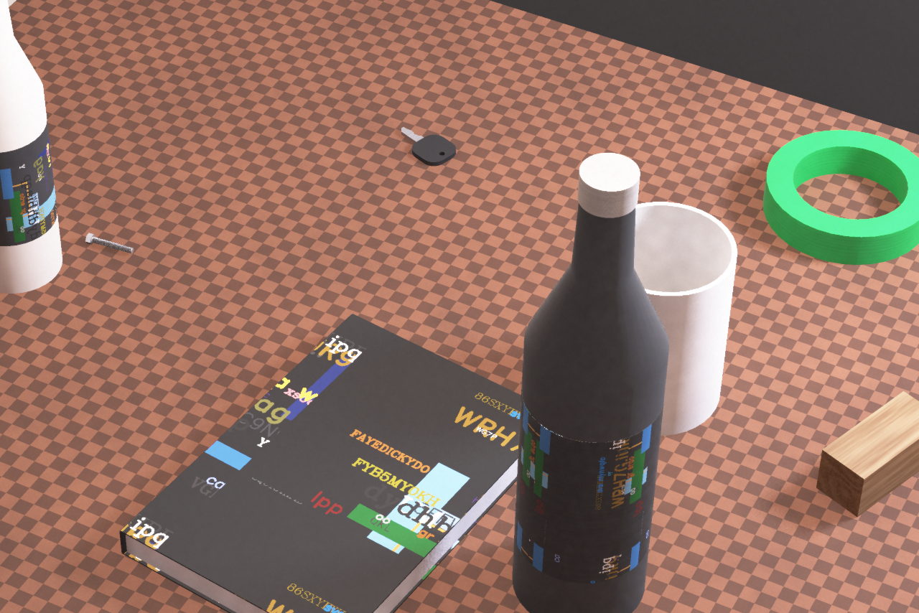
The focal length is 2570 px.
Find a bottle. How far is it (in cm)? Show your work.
Position in the image: (591, 414)
Opposite edges: (522, 380), (665, 387)
Span in pixels = √((665 - 522)² + (387 - 380)²) = 143 px
True span ≈ 7.5 cm
Depth = focal length × true span / span in pixels = 2570 × 7.5 / 143 = 134.8 cm
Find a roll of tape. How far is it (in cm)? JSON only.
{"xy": [831, 230], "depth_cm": 166.5}
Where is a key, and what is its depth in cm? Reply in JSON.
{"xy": [430, 148], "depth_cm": 175.2}
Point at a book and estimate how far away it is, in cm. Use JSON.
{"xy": [337, 482], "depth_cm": 149.5}
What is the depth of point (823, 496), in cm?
152.2
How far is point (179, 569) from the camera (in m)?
1.455
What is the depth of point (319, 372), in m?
1.563
